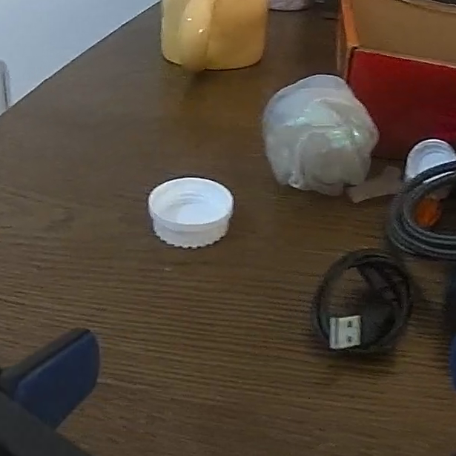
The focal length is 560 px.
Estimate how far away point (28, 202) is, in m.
0.287
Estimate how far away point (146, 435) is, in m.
0.178
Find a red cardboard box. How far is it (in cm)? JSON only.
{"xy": [418, 61], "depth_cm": 32.2}
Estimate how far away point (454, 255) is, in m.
0.241
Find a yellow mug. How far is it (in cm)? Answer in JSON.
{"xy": [216, 8], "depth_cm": 44.0}
